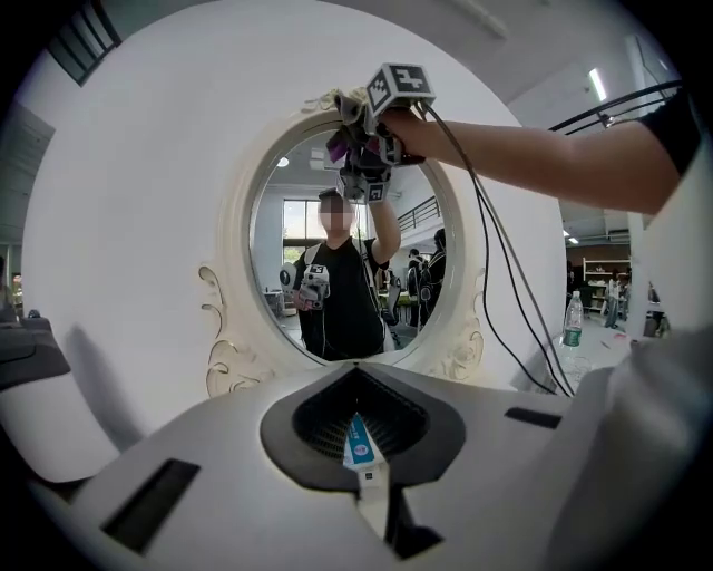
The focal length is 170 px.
How far into the scene is the blue-and-white tube at column 358, row 438, counting from the camera? Tell me briefly. Answer: Approximately 0.243 meters.
Relative to the spot at pixel column 240, row 226, how far back does the spot at pixel column 511, row 252 sit? Tell me briefly. Answer: Estimated 0.179 meters.
The spot at pixel column 481, row 220 or the spot at pixel column 216, row 190: which one is farther away from the camera? Tell me briefly. Answer: Looks like the spot at pixel column 481, row 220.
What's the camera-distance offset of the spot at pixel column 465, row 379 beyond the spot at pixel column 250, row 348? Tell me briefly. Answer: Something like 0.133 meters.
i need the depth for the spot at pixel column 479, row 202
Answer in a sentence. Answer: The camera is 0.367 meters from the spot at pixel column 479, row 202.
Say how far the spot at pixel column 511, row 252 is from the blue-and-white tube at column 358, row 438. Tell me briefly. Answer: Around 0.637 meters.
How far is the spot at pixel column 481, row 220 from the spot at pixel column 250, row 348? Tell me briefly. Answer: Somewhere around 0.597 meters.
